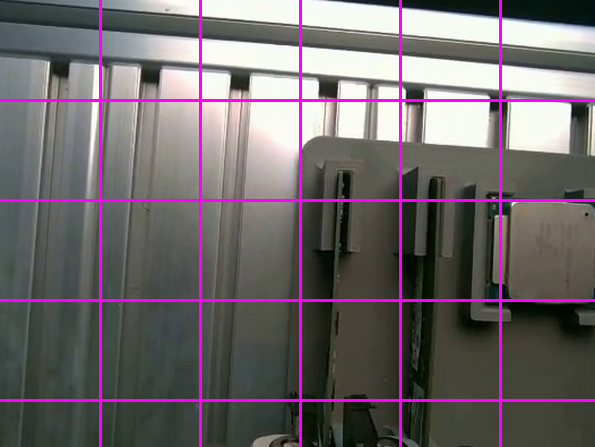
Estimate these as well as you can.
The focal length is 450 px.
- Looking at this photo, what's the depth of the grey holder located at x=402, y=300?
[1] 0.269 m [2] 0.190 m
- [2]
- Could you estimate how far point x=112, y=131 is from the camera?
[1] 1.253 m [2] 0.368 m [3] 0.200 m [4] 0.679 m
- [3]
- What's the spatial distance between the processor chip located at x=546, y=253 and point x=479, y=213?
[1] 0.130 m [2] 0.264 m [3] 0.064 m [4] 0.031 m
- [4]
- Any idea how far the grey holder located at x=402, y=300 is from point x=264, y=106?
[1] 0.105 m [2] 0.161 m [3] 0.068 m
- [1]
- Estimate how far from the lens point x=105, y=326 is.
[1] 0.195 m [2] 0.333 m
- [1]
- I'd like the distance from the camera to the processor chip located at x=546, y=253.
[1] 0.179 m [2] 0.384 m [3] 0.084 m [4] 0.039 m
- [1]
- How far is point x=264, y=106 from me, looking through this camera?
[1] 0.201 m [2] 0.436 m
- [1]
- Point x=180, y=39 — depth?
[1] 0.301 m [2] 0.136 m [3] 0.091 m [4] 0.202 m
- [4]
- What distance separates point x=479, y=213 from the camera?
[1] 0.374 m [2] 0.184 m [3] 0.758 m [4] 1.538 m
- [2]
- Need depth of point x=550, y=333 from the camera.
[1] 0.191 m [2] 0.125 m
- [1]
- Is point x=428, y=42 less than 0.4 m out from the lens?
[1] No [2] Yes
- [2]
